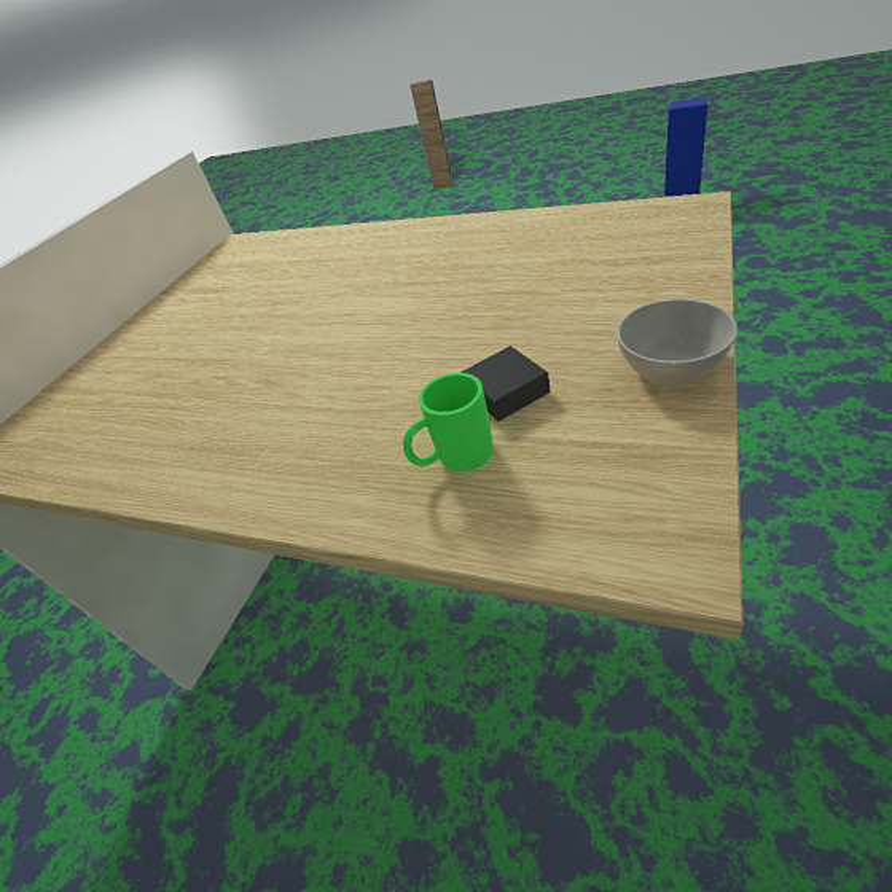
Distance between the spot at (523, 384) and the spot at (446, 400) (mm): 100
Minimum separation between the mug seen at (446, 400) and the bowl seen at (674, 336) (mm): 180
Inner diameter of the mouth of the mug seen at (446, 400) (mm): 61
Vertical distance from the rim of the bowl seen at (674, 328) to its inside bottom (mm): 51
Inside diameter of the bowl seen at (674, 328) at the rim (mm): 125
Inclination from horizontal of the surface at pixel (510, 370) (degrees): 0
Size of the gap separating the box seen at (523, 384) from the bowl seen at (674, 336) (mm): 89
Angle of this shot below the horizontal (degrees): 43
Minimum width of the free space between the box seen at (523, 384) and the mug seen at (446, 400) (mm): 25
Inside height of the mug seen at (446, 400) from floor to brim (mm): 83
